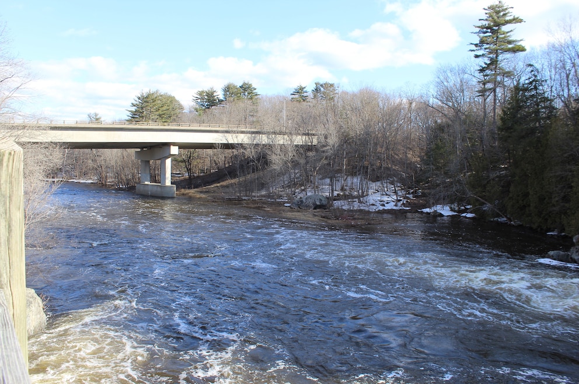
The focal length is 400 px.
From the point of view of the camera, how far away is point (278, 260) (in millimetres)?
17078

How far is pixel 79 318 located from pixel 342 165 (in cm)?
3660

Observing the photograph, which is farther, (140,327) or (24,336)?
(140,327)

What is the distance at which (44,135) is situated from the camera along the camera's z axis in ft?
103

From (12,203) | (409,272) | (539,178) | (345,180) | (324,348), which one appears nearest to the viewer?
(12,203)

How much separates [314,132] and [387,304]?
35.2m

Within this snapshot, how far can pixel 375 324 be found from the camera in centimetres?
1059

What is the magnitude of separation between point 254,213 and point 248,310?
72.6ft

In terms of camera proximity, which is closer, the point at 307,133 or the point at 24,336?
the point at 24,336

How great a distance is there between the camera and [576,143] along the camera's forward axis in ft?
66.6

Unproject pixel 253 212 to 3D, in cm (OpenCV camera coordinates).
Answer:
(-316, 174, 3428)

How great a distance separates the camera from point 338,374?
318 inches

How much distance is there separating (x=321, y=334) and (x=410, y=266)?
7.28m

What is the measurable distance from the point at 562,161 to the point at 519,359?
17.3 metres

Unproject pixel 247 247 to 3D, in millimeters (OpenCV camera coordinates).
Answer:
(-2095, 2760, 19625)

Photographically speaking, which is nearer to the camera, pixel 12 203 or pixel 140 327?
pixel 12 203

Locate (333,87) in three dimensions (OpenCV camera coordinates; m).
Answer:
(8.76, -20.83, 78.81)

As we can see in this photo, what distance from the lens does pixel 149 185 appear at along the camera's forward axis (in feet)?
171

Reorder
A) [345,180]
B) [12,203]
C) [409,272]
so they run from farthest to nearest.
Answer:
[345,180] > [409,272] > [12,203]

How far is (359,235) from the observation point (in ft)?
76.1

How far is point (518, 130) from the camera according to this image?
83.2ft

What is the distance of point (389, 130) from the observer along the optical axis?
42500mm

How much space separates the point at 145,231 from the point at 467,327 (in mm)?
19271
